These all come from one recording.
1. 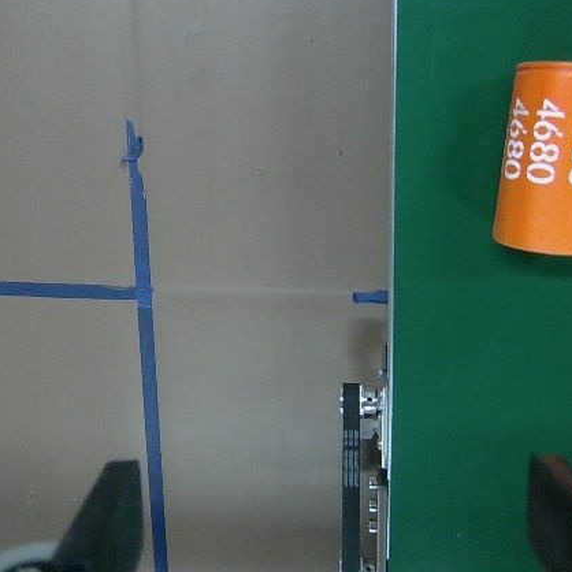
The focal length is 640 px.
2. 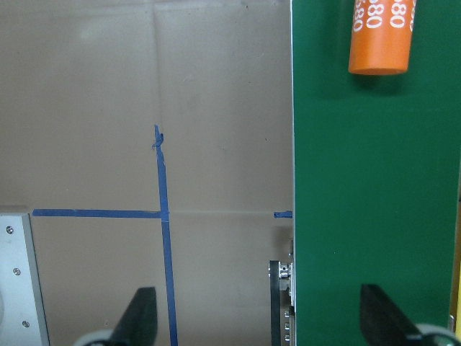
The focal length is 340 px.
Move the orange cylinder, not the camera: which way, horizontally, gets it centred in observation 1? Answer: left
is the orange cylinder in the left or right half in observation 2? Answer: right
